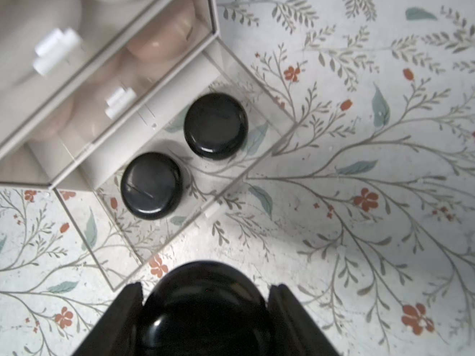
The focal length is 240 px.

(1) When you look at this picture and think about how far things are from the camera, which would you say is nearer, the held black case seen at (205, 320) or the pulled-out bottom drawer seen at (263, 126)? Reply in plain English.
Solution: Comparing the held black case seen at (205, 320) and the pulled-out bottom drawer seen at (263, 126), the smaller distance from the camera belongs to the held black case.
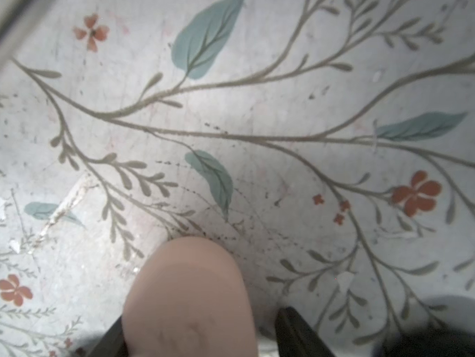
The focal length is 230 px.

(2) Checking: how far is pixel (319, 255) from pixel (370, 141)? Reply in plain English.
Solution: distance from pixel (319, 255) to pixel (370, 141) is roughly 43 mm
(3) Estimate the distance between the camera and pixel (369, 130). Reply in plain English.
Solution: The camera sees pixel (369, 130) at a depth of 88 mm.
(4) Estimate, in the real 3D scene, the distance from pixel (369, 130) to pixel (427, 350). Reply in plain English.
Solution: From pixel (369, 130) to pixel (427, 350) it is 78 mm.
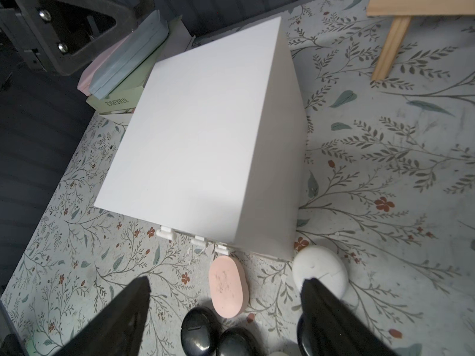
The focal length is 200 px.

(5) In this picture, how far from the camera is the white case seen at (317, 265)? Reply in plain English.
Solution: Along the camera's viewing axis, the white case seen at (317, 265) is 200 mm out.
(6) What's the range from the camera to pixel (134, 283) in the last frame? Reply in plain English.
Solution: Pixel (134, 283) in the last frame has a depth from the camera of 85 mm.
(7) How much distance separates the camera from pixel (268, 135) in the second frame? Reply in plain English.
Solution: The camera sees pixel (268, 135) in the second frame at a depth of 86 mm.
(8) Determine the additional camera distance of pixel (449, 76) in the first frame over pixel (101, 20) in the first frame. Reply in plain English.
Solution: Along the viewing axis, pixel (449, 76) in the first frame lies beyond pixel (101, 20) in the first frame by 98 mm.
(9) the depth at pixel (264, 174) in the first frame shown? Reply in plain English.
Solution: Looking through the camera, pixel (264, 174) in the first frame shown is about 196 mm away.
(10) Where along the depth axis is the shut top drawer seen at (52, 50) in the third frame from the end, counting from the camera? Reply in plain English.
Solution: The shut top drawer seen at (52, 50) in the third frame from the end appears at a camera distance of 79 mm.
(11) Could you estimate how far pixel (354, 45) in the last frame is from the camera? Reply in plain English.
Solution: From the lens, pixel (354, 45) in the last frame is about 291 mm away.
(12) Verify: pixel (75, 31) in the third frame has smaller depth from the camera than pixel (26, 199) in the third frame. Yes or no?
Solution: Yes.
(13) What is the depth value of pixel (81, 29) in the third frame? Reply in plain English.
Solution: The scene depth at pixel (81, 29) in the third frame is 159 mm.
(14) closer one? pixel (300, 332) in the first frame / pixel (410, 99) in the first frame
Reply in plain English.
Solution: In the depth comparison of pixel (300, 332) in the first frame and pixel (410, 99) in the first frame, the closer one is pixel (300, 332) in the first frame.
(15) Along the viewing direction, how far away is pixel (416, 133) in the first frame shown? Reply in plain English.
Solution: The distance between the camera and pixel (416, 133) in the first frame shown comes out to 195 mm.
